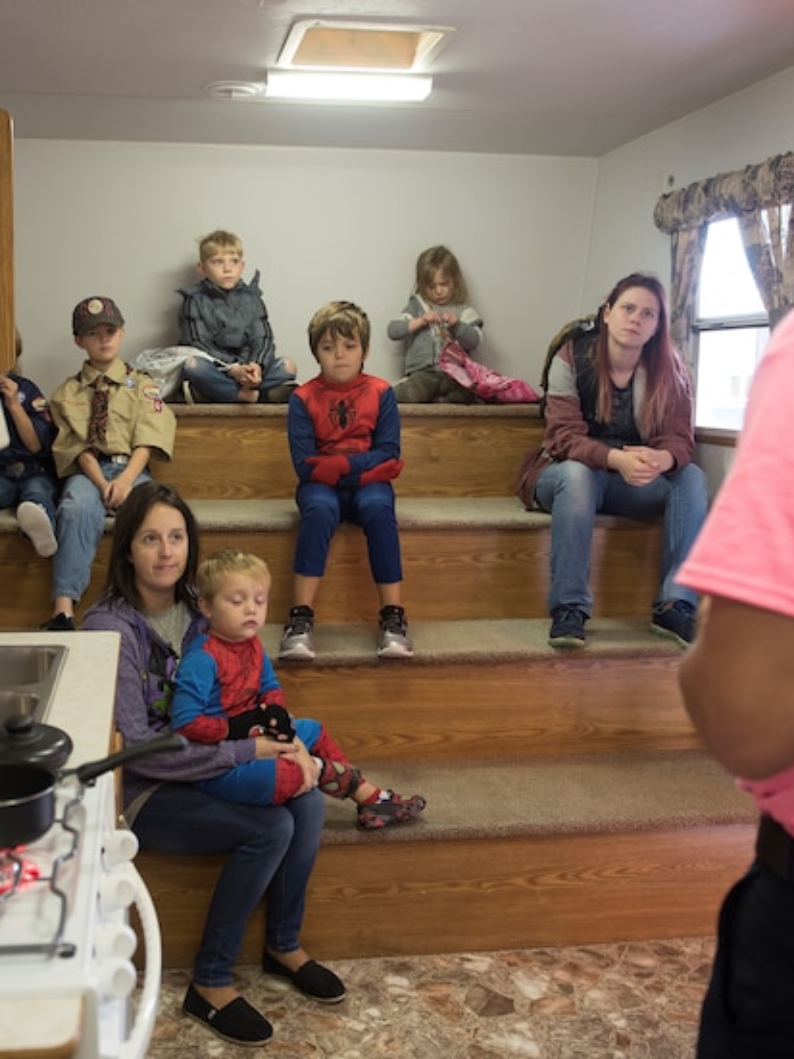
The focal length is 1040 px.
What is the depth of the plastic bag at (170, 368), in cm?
380.7
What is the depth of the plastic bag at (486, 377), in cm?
380.9
